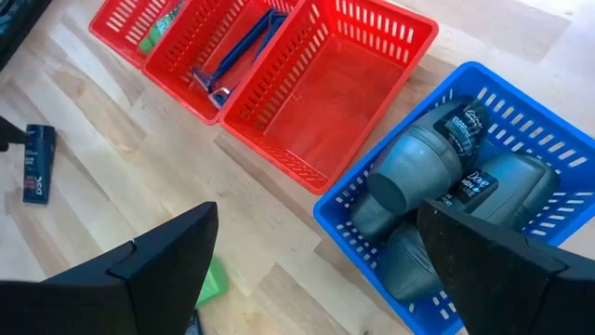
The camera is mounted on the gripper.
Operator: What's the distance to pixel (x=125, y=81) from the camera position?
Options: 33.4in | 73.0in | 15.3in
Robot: 15.3in
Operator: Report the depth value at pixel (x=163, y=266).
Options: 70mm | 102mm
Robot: 70mm
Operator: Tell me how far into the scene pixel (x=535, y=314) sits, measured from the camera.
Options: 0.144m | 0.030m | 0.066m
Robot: 0.066m
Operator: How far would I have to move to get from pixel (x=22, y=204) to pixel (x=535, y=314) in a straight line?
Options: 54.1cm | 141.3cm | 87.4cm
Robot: 54.1cm
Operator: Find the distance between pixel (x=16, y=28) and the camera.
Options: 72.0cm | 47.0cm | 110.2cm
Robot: 47.0cm
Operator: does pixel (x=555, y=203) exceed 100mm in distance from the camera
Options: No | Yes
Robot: Yes
